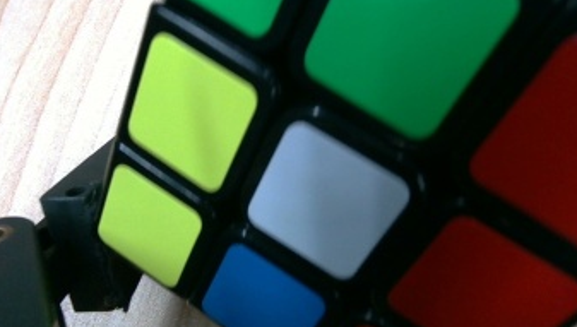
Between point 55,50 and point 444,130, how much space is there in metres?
0.120

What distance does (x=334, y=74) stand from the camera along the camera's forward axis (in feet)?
0.125

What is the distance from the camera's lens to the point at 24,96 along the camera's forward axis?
11.0 centimetres

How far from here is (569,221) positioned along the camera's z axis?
3.5 centimetres

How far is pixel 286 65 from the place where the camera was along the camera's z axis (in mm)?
39

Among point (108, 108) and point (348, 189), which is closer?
point (348, 189)

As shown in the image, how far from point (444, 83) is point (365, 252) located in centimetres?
2.1

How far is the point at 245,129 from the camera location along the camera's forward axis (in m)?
0.044

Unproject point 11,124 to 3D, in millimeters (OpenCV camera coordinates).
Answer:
(-79, -11, 107)

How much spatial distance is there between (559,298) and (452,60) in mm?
27

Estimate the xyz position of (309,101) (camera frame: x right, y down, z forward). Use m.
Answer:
(0.002, -0.007, 0.040)

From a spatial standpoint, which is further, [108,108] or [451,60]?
[108,108]

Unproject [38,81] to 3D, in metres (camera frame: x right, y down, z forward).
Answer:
(-0.074, -0.024, 0.111)

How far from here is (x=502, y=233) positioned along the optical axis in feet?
0.123

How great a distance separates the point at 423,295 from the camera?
44mm

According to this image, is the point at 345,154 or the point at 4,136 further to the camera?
the point at 4,136

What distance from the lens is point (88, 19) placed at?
117 mm

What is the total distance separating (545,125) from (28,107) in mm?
125

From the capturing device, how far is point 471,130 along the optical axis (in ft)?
0.116

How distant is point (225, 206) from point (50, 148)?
0.081 meters
